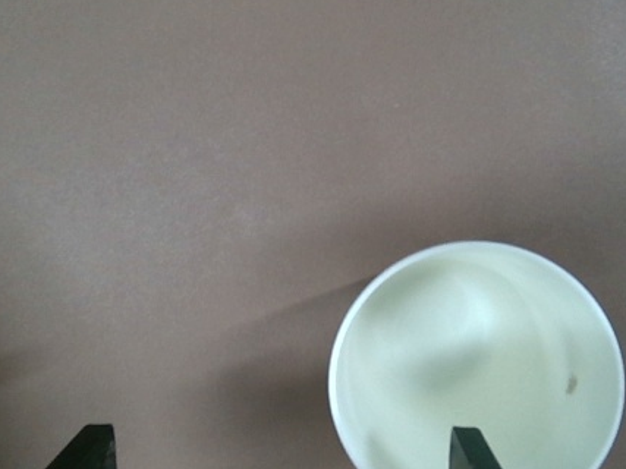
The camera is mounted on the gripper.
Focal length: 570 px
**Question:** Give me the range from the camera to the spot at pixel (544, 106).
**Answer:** 22.9 cm

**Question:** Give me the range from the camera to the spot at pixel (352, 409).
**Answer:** 18.1 cm

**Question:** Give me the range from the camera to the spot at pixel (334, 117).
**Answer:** 23.2 cm

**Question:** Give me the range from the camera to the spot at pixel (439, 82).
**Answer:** 23.1 cm

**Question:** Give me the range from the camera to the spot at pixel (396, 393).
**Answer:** 22.1 cm

